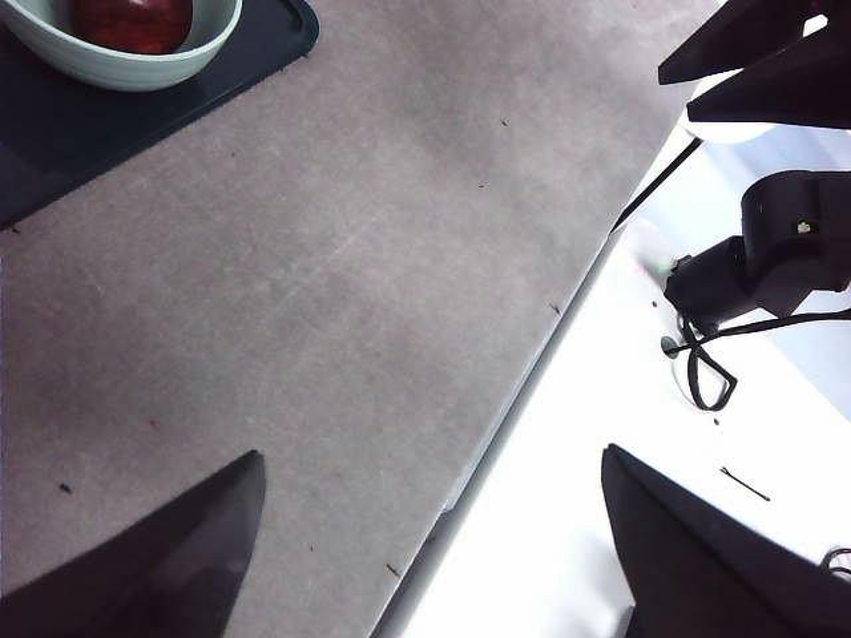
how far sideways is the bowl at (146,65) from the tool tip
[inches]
Left by 5.3 in.
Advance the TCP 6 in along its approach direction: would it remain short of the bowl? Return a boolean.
True
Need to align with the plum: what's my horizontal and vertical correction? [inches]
Left by 6.2 in, up by 4.2 in.
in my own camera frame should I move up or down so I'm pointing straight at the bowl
Up.
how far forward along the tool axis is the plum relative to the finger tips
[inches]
Approx. 9.5 in.
